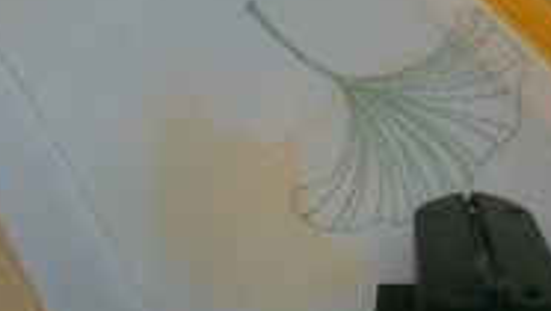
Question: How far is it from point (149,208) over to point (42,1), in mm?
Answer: Around 64 mm.

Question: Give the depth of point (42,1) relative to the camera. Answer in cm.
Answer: Looks like 16.6 cm.

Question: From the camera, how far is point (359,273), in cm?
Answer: About 11.0 cm from the camera.

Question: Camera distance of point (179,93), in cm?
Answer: It's roughly 14.1 cm from the lens.

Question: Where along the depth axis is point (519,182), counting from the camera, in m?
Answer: Approximately 0.108 m.

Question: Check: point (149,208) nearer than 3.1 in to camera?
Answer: no

